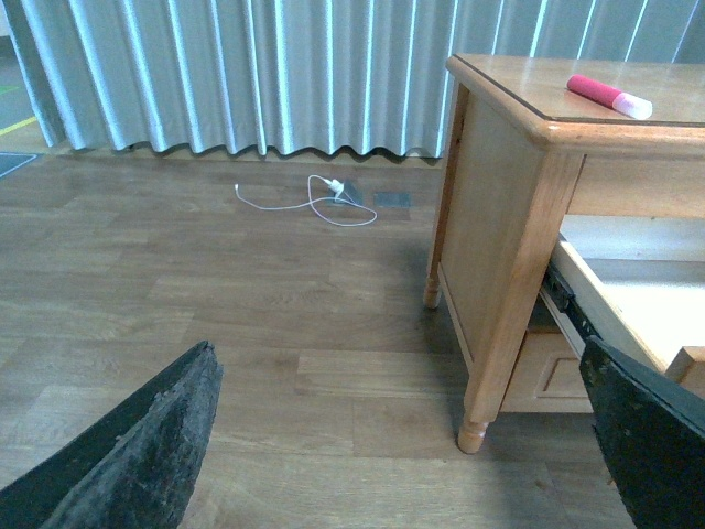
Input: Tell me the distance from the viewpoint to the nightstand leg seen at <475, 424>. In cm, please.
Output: ~63.0 centimetres
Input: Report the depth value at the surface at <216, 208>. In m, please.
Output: ~1.349 metres
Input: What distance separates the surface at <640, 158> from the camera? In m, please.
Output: ~0.389 metres
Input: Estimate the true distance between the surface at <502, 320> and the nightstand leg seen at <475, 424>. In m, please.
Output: ~0.207 metres
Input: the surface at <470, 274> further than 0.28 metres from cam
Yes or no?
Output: yes
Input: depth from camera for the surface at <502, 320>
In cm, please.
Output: ~50.5 centimetres
